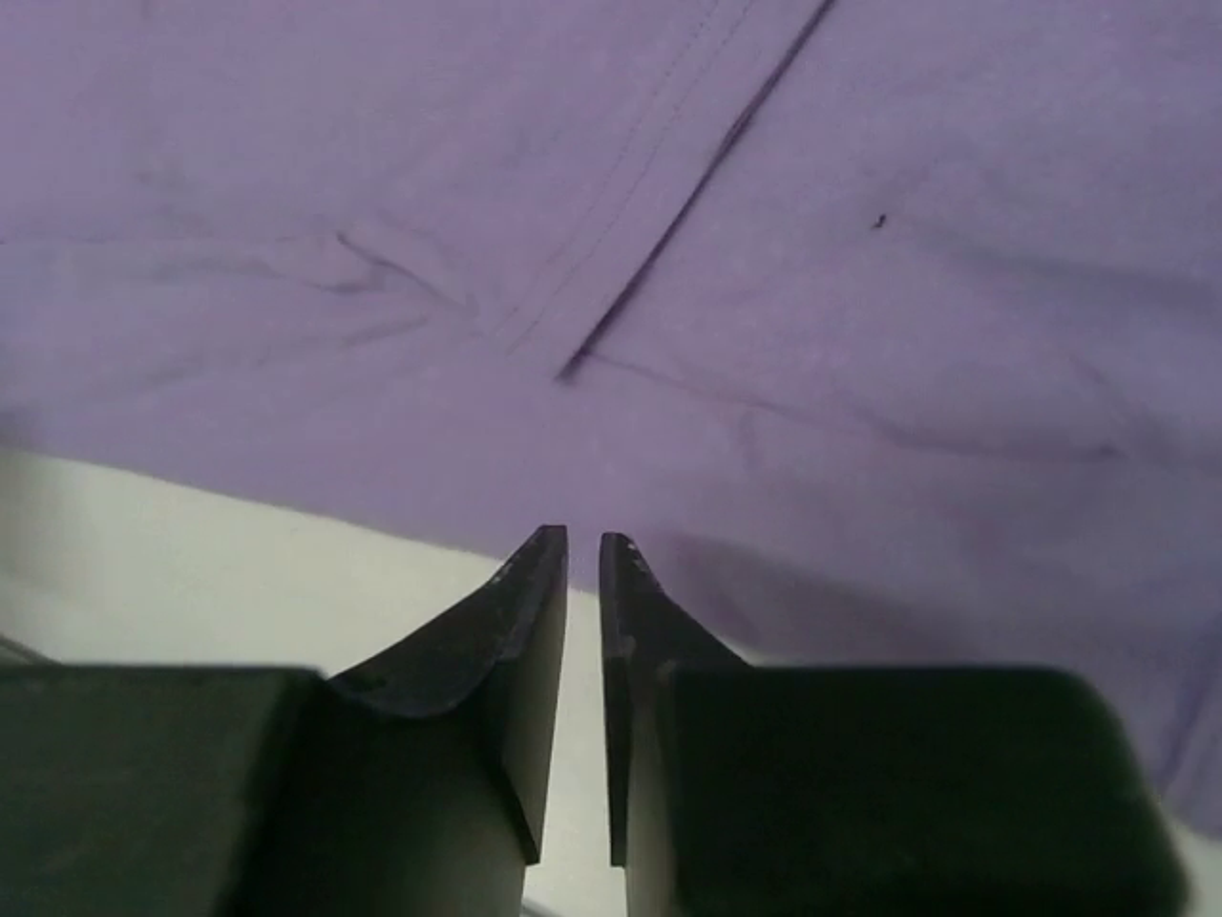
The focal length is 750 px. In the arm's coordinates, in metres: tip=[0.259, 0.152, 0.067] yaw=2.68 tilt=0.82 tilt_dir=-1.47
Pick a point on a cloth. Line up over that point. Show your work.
Cloth: at (829, 300)
Where the gripper would land: (687, 497)
Gap right in the image ≈ 0.034 m
Gap up in the image ≈ 0.049 m
Image right, in the arm's axes = (cos(yaw), sin(yaw)) = (cos(2.68), sin(2.68)) = (-0.895, 0.445)
Image up, in the arm's axes = (-sin(yaw), cos(yaw)) = (-0.445, -0.895)
Move = gap right · image right + gap up · image up = 0.034 · (-0.895, 0.445) + 0.049 · (-0.445, -0.895) = (-0.052, -0.029) m
Goal = tip + move = (0.259, 0.152) + (-0.052, -0.029) = (0.207, 0.123) m
Length of the move = √((-0.052)² + (-0.029)²) = 0.060 m
Already lined up (within 0.02 m)? 0.060 ≥ 0.02, so no
